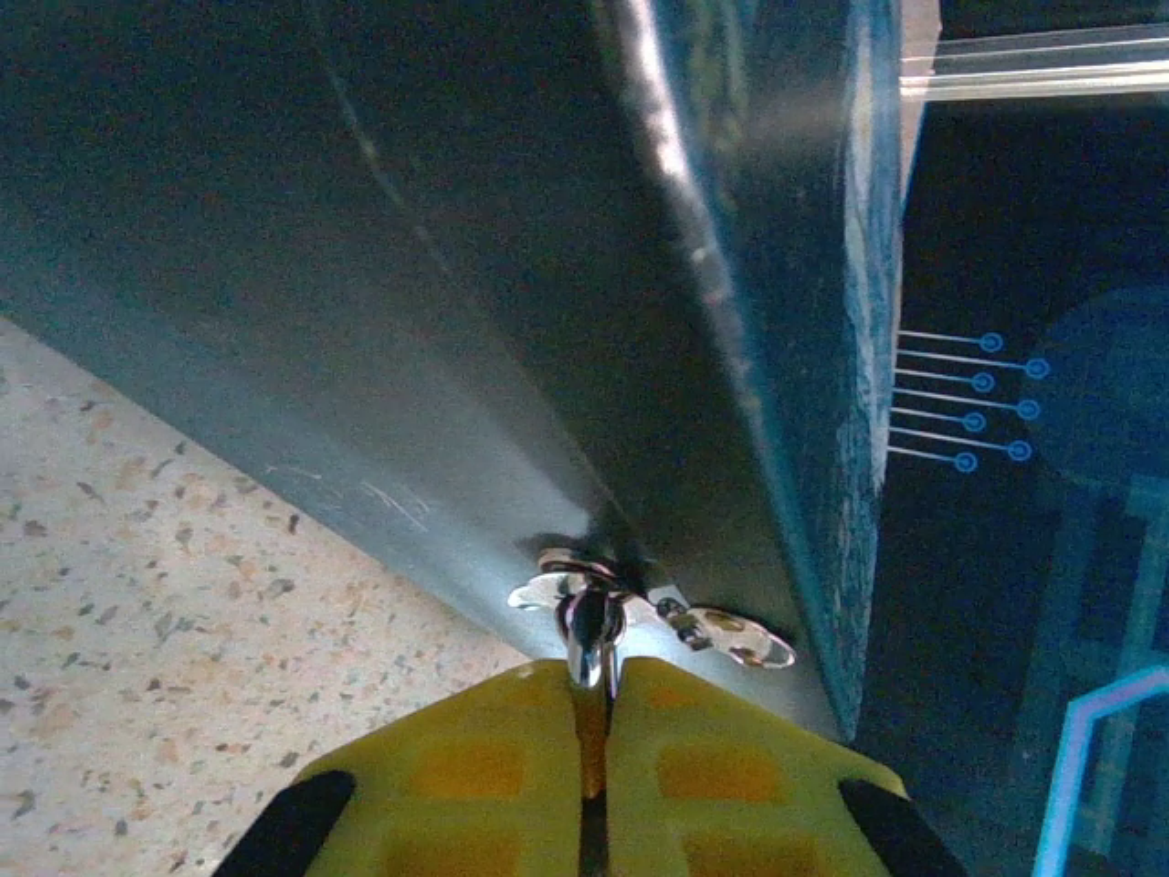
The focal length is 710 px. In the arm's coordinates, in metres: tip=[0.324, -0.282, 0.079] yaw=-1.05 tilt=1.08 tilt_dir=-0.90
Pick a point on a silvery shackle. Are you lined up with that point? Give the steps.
Silvery shackle: pixel (585, 644)
Spot straight below the gripper: (261, 571)
Error right in the picture ≈ -0.005 m (as if seen from straight overhead; perspective puts the point's pixel right of the landing spot)
Error up in the picture ≈ 0.013 m (as if seen from straight overhead; perspective puts the point's pixel below the landing spot)
Picture right, in the arm's axes = (cos(yaw), sin(yaw)) = (cos(-1.05), sin(-1.05)) = (0.498, -0.867)
Picture up, in the arm's axes = (-sin(yaw), cos(yaw)) = (0.867, 0.498)
Move = error right × picture right + error up × picture up = -0.005 × (0.498, -0.867) + 0.013 × (0.867, 0.498) = (0.009, 0.011) m
Target = tip + move = (0.324, -0.282) + (0.009, 0.011) = (0.333, -0.271) m
Length of the move = √(0.009² + 0.011²) = 0.014 m
Lined up (within 0.02 m)? 0.014 < 0.02, so yes
